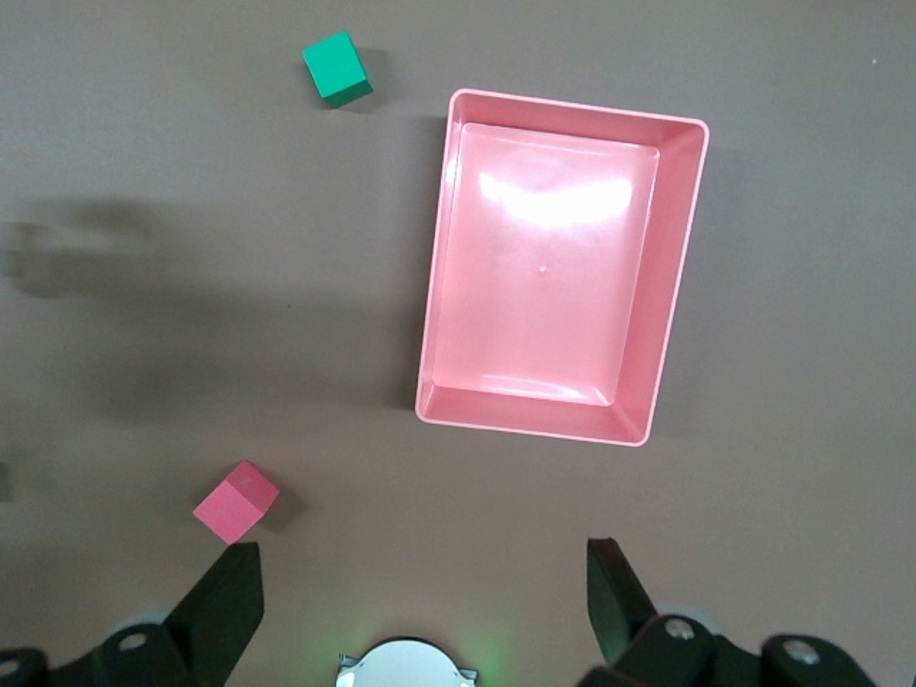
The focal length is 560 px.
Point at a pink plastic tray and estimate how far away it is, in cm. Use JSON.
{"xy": [567, 201], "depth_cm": 60.8}
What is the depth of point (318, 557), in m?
0.71
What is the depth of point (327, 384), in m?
0.66
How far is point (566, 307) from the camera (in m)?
0.64
